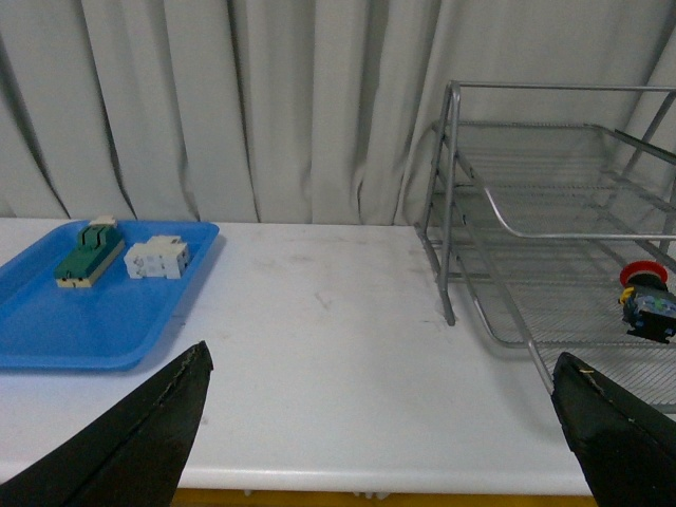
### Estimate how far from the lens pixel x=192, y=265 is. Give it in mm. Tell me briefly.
The distance between the lens and pixel x=192, y=265 is 590 mm.

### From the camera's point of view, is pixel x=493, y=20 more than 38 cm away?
yes

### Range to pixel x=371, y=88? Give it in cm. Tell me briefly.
From where the picture was taken, pixel x=371, y=88 is about 61.8 cm away.

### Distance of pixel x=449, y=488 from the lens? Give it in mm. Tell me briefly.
The z-distance from the camera to pixel x=449, y=488 is 346 mm.

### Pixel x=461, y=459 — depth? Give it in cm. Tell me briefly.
From the viewpoint of this photo, pixel x=461, y=459 is 36.3 cm away.

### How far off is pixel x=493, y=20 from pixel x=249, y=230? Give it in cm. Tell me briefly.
Pixel x=249, y=230 and pixel x=493, y=20 sit about 48.3 cm from each other.

